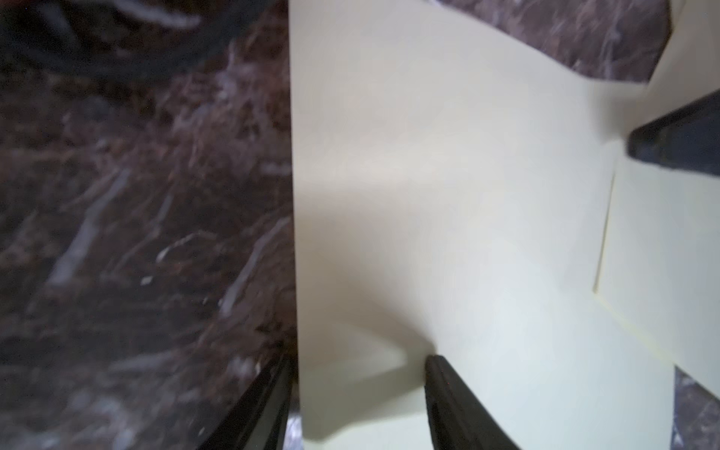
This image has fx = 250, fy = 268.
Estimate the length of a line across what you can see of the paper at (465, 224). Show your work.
Physical span ≈ 13.4 cm
Opposite edges: (295, 229), (604, 221)
Span in pixels = sqrt((604 - 295)^2 + (229 - 221)^2) = 309 px
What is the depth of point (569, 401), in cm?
11.1
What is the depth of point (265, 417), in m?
0.071
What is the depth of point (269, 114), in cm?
9.6
